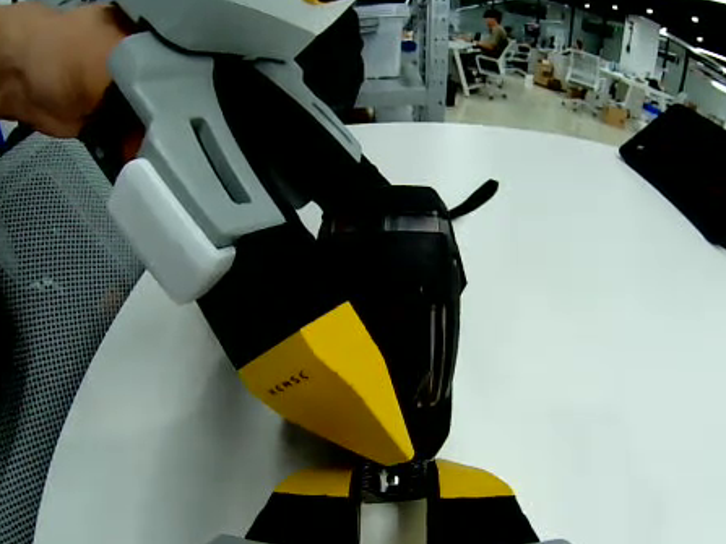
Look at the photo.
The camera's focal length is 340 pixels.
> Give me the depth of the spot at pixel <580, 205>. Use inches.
10.8 inches.
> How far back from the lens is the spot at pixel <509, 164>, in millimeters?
339 millimeters.
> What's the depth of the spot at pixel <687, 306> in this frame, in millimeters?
172 millimeters.
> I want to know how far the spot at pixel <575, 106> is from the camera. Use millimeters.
3304 millimeters.
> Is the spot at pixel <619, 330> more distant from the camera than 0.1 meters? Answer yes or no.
Yes.
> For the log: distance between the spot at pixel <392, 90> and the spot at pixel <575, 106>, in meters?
3.831 meters.
